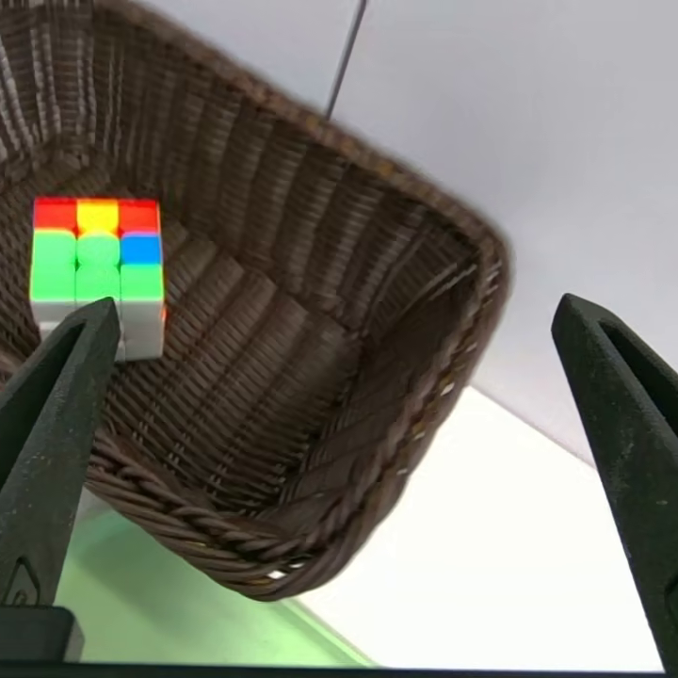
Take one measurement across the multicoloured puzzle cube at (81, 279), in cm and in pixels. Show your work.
Real span ≈ 5.4 cm
Endpoints: (30, 278), (164, 281)
Apparent span = √((164 - 30)² + (281 - 278)²) = 134 px
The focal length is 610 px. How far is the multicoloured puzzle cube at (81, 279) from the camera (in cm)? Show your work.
Distance from the camera = focal length × real span / apparent span = 610 × 5.4 / 134 = 24.6 cm
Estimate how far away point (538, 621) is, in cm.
29.2
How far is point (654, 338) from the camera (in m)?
0.276
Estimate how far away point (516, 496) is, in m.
0.328
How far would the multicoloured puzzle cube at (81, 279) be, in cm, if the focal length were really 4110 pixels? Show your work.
Distance from the camera = focal length × real span / apparent span = 4110 × 5.4 / 134 = 165.6 cm
